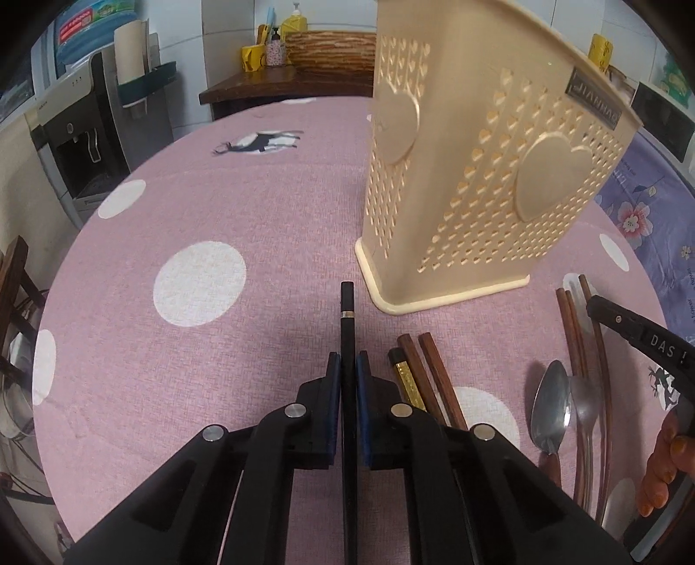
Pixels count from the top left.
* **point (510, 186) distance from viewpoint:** 85 millimetres
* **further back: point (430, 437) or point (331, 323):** Point (331, 323)
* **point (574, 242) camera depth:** 220 millimetres
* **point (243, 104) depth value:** 549 millimetres
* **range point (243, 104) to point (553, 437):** 843 millimetres
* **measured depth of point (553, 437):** 103 millimetres
